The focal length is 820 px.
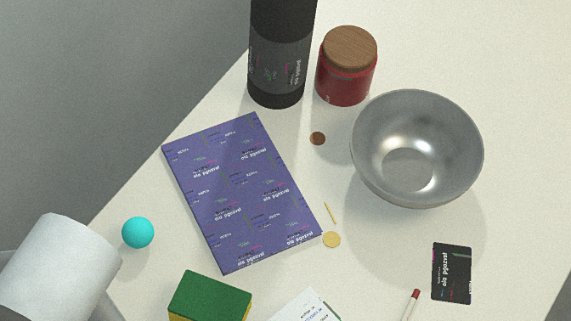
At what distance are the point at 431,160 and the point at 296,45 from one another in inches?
10.49

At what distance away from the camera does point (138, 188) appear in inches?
44.94

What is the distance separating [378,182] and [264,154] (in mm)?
167

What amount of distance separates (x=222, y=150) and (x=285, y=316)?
0.939 feet

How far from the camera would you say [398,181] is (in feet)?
3.85

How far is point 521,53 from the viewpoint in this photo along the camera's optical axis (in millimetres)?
1316

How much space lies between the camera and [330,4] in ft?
4.40

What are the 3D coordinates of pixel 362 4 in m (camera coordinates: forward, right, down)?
(1.346, 0.126, -0.256)

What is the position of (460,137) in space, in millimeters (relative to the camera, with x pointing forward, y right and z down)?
(1176, 251, -32)

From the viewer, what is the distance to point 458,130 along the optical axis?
3.862 ft

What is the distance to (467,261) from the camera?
3.667ft

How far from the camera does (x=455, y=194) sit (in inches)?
44.32

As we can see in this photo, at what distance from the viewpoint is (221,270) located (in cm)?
108.0

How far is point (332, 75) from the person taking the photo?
46.22 inches

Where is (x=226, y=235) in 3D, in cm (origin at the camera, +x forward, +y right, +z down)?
(110.2, -8.0, 10.2)

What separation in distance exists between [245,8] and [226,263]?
1.03 meters
